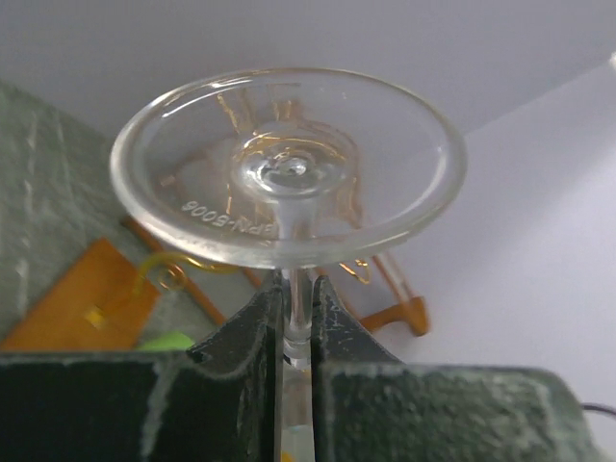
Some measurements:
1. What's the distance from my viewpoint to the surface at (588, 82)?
The scene depth at the surface at (588, 82) is 34.3 in.
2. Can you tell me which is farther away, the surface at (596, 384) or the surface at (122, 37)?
Of the surface at (596, 384) and the surface at (122, 37), the more distant from the viewpoint is the surface at (596, 384).
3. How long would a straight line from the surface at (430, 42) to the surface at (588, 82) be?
Measured in 3D, the distance from the surface at (430, 42) to the surface at (588, 82) is 16.4 in.
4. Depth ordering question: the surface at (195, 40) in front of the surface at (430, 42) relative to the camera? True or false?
true
